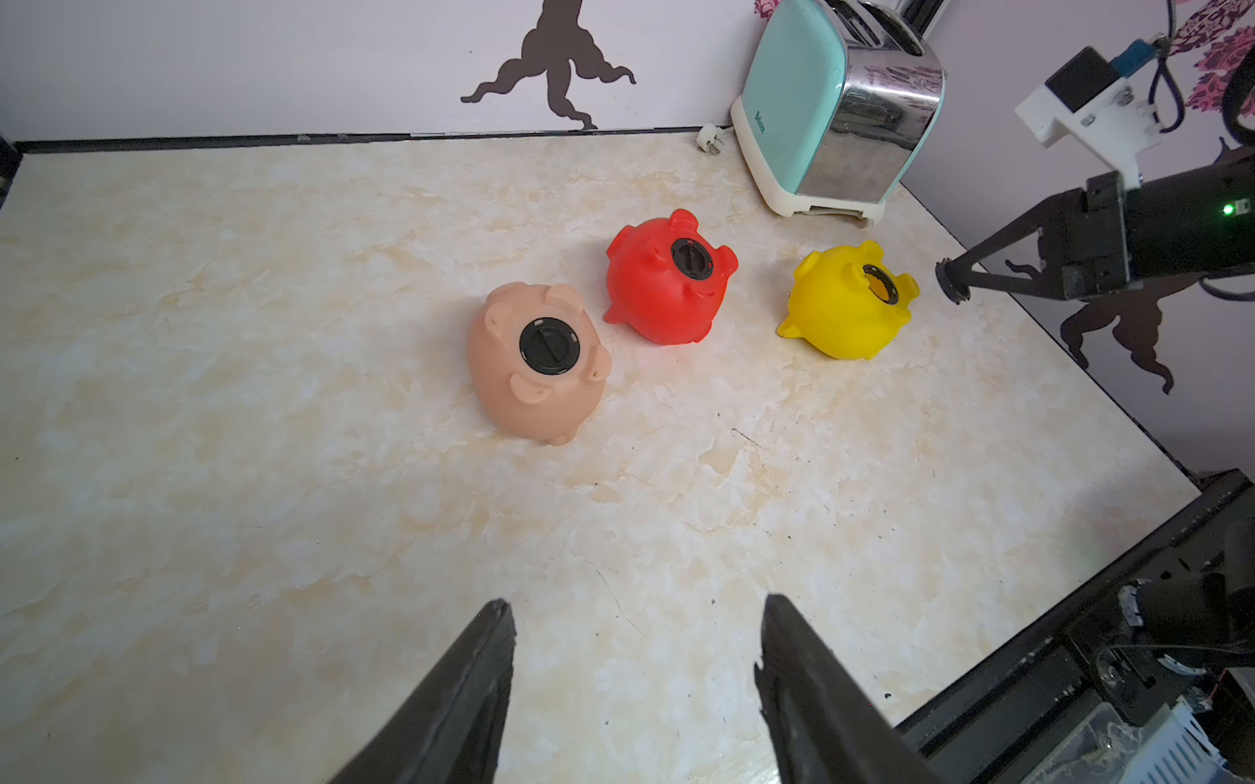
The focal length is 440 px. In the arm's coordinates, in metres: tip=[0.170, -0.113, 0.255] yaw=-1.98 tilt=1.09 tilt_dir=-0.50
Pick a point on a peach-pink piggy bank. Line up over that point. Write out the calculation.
Peach-pink piggy bank: pixel (538, 357)
Going straight down, the gripper lands at: (569, 680)
Gap right in the image ≈ -0.042 m
Gap up in the image ≈ 0.178 m
Image right, in the arm's axes = (cos(yaw), sin(yaw)) = (cos(-1.98), sin(-1.98)) = (-0.398, -0.917)
Image up, in the arm's axes = (-sin(yaw), cos(yaw)) = (0.917, -0.398)
Move = gap right × image right + gap up × image up = -0.042 × (-0.398, -0.917) + 0.178 × (0.917, -0.398) = (0.180, -0.032) m
Goal = tip + move = (0.170, -0.113) + (0.180, -0.032) = (0.350, -0.145) m
Distance to move = √(0.180² + (-0.032)²) = 0.183 m
Lined up before the move (within 0.02 m)? 0.183 ≥ 0.02, so no
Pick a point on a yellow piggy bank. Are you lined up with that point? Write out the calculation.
Yellow piggy bank: pixel (847, 300)
Going straight down, the gripper lands at: (569, 680)
Gap right in the image ≈ 0.236 m
Gap up in the image ≈ 0.285 m
Image right, in the arm's axes = (cos(yaw), sin(yaw)) = (cos(-1.98), sin(-1.98)) = (-0.398, -0.917)
Image up, in the arm's axes = (-sin(yaw), cos(yaw)) = (0.917, -0.398)
Move = gap right × image right + gap up × image up = 0.236 × (-0.398, -0.917) + 0.285 × (0.917, -0.398) = (0.167, -0.330) m
Goal = tip + move = (0.170, -0.113) + (0.167, -0.330) = (0.337, -0.443) m
Distance to move = √(0.167² + (-0.330)²) = 0.370 m
Lined up (within 0.02 m)? 0.370 ≥ 0.02, so no
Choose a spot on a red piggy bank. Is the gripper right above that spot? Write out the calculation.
Red piggy bank: pixel (669, 276)
Going straight down, the gripper lands at: (569, 680)
Gap right in the image ≈ 0.058 m
Gap up in the image ≈ 0.274 m
Image right, in the arm's axes = (cos(yaw), sin(yaw)) = (cos(-1.98), sin(-1.98)) = (-0.398, -0.917)
Image up, in the arm's axes = (-sin(yaw), cos(yaw)) = (0.917, -0.398)
Move = gap right × image right + gap up × image up = 0.058 × (-0.398, -0.917) + 0.274 × (0.917, -0.398) = (0.228, -0.162) m
Goal = tip + move = (0.170, -0.113) + (0.228, -0.162) = (0.398, -0.275) m
Distance to move = √(0.228² + (-0.162)²) = 0.280 m
Lined up (within 0.02 m)? 0.280 ≥ 0.02, so no
